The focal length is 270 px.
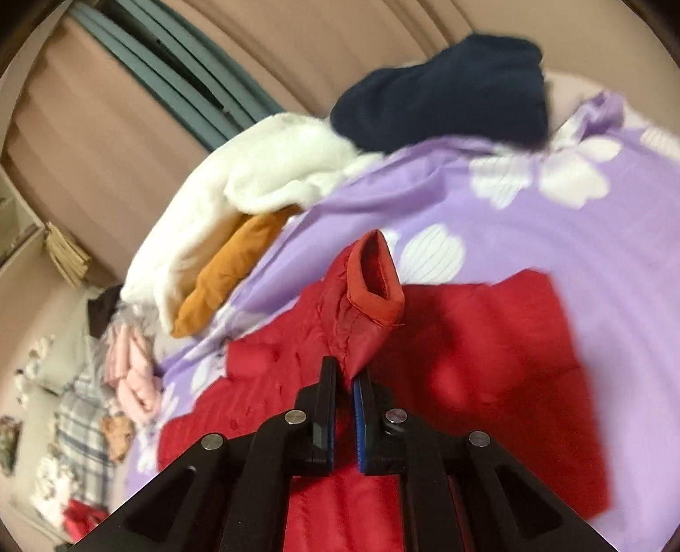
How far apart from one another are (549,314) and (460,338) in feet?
0.182

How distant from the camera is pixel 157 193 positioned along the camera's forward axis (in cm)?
103.7

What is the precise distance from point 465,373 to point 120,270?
1775 millimetres

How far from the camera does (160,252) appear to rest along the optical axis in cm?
41.9

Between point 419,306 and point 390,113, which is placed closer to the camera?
point 419,306

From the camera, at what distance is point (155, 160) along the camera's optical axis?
3.078ft

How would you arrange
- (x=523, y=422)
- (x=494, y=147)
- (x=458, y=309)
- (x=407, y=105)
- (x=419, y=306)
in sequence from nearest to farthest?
(x=523, y=422) < (x=458, y=309) < (x=419, y=306) < (x=494, y=147) < (x=407, y=105)

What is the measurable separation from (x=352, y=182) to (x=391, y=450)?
12.08 inches

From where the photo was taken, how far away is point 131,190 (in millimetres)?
987

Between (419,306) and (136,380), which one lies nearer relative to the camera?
(419,306)

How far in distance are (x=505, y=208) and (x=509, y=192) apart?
0.95 inches

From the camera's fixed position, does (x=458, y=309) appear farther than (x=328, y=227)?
No

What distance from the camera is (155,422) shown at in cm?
46.3

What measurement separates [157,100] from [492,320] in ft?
4.350

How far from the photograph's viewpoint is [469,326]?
0.141 metres

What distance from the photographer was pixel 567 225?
17.6 centimetres

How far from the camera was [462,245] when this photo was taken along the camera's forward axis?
25.4cm

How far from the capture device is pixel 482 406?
11.0cm

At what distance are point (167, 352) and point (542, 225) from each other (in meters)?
0.729

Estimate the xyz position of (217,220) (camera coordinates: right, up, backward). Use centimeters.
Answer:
(-19.8, 9.3, -40.3)

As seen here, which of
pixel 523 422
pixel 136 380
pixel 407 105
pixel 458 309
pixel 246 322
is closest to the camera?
pixel 523 422

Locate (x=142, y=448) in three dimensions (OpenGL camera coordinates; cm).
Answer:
(-51.0, -42.6, -44.1)

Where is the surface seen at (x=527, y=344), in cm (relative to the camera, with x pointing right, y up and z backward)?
(9.8, -3.4, -11.3)
